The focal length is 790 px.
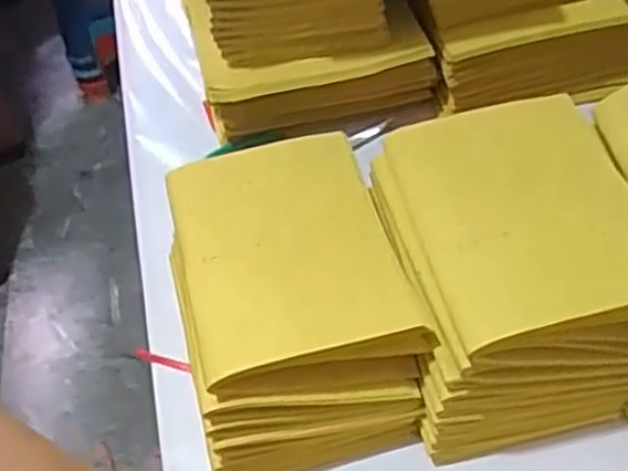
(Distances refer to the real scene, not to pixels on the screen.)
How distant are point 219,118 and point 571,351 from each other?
12.26 inches

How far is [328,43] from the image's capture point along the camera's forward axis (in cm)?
55.7

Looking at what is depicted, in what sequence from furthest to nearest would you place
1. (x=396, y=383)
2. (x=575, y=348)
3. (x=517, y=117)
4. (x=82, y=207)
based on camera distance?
1. (x=82, y=207)
2. (x=517, y=117)
3. (x=396, y=383)
4. (x=575, y=348)

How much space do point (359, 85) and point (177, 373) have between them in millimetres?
239

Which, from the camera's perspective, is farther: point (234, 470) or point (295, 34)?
point (295, 34)

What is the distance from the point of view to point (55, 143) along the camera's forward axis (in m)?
1.945

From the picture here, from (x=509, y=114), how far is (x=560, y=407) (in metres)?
0.170

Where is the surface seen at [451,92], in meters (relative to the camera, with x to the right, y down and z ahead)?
(0.102, -0.106, 0.581)

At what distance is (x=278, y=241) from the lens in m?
0.432

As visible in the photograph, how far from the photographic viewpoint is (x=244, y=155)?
19.01 inches

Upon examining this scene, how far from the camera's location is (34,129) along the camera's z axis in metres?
1.945

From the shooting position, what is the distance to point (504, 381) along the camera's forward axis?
0.391 meters

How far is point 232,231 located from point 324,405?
110mm

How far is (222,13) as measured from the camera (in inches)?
20.64

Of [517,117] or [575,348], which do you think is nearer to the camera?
[575,348]

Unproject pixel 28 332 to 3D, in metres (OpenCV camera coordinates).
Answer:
(-0.589, 0.200, 1.643)

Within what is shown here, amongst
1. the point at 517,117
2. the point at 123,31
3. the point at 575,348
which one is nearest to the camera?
the point at 575,348

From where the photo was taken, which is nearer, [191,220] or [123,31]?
[191,220]

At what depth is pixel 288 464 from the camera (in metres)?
0.437

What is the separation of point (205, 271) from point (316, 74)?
0.639 ft

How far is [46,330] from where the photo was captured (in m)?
1.625

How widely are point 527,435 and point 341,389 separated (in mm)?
117

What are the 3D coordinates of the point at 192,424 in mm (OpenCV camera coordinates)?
(-75, 117, 488)
